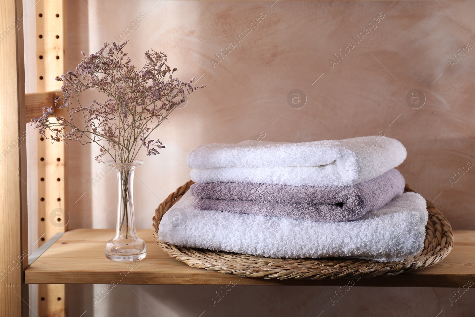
**What's the distance to the stack of folded towel seen at x=301, y=201 from the camera position? (Unit: m) Leave out the unit.**
0.636

**How much does the gray folded towel seen at x=300, y=199 measure along its longest side? (Unit: m) Leave out the unit.**
0.264

**how big is the woven wicker tray seen at x=309, y=266 lengthwise
(Unit: m) Leave out the unit.**
0.352

**Tell which of the clear glass vase seen at x=125, y=218 and the white folded towel seen at x=302, y=235 is physically bigger.**
white folded towel

